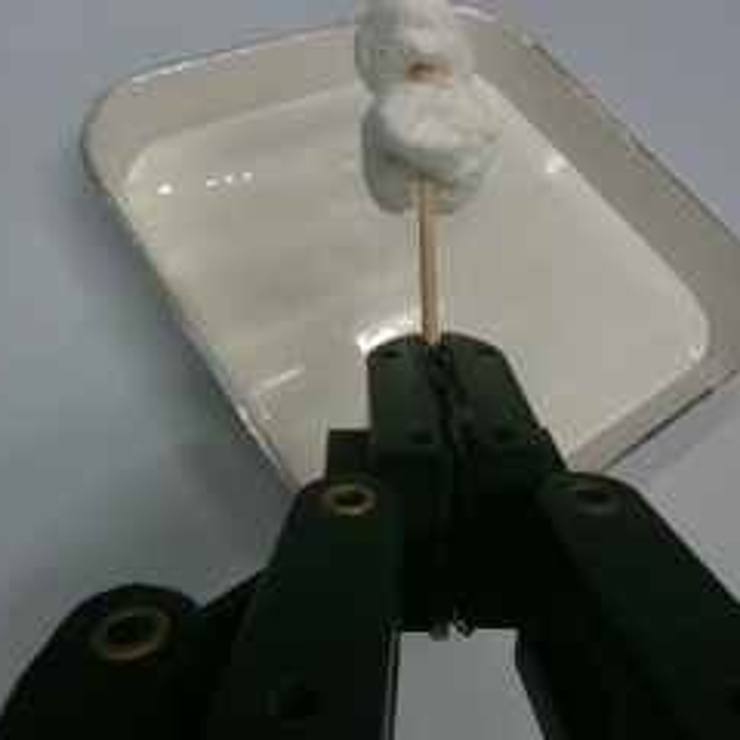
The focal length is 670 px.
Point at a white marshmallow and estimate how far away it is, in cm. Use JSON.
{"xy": [427, 124], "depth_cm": 9.2}
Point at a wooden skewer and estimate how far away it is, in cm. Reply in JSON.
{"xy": [417, 69], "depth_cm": 10.4}
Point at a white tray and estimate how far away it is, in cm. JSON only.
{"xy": [596, 275], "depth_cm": 20.0}
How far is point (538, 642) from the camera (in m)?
0.07
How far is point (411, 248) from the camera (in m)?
0.19
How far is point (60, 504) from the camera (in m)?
0.14
